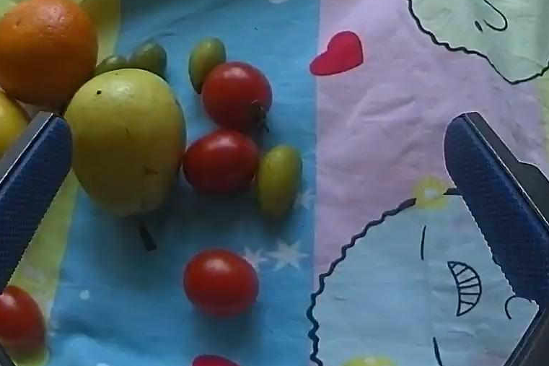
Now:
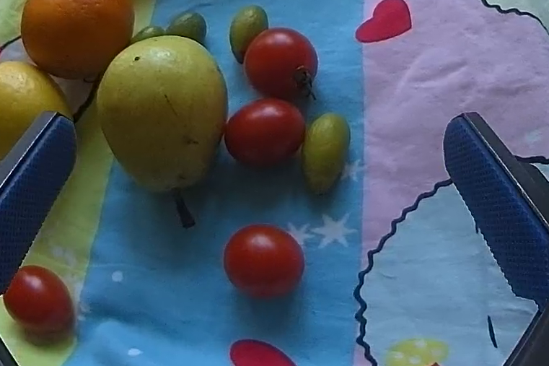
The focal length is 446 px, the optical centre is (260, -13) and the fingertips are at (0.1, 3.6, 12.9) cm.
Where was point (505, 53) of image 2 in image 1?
[451, 91]
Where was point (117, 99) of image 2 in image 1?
[81, 131]
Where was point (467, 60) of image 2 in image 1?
[415, 96]
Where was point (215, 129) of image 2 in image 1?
[174, 159]
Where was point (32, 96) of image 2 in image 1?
[2, 123]
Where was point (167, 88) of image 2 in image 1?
[127, 122]
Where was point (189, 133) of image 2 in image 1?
[149, 164]
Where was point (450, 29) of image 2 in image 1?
[400, 66]
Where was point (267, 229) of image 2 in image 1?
[224, 253]
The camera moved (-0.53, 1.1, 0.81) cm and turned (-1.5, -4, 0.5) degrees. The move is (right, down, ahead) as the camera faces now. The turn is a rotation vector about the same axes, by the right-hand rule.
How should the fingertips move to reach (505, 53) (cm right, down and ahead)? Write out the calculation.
Match in image 1: (451, 91)
Lens distortion: significant, but it mostly cancels in the depth
With the camera's turn undone = (451, 91) rotated by (1.5, 4, -0.5) degrees = (489, 80)
Disparity in y = 80 - 53 = 27 px
Pixels from centre = 80 - (-13) = 93 px
Depth = (focal length * move down - pixels from centre * move ahead) / disparity = (446 * 1.1 - 93 * 0.81) / 27 = (490.6 - 75.33) / 27 = 415.27 / 27 = 15.4 cm
Right of the camera ≈ 9.6 cm
Down from the camera ≈ 2.6 cm
From the fingertips = (right, down, depth) - fingertips = (9.6, 2.6, 15.4) - (0.1, 3.6, 12.9) = (9.5, -1.0, 2.5) cm
Between the fingers? no
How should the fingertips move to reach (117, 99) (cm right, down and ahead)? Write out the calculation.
Match in image 1: (81, 131)
Lens distortion: too large to triangulate
Estimated depth ≈ 15.7 cm
Right of the camera ≈ -5.3 cm
Down from the camera ≈ 4.2 cm
From the fingertips = (right, down, depth) - fingertips = (-5.3, 4.2, 15.7) - (0.1, 3.6, 12.9) = (-5.4, 0.6, 2.8) cm
Between the fingers? no
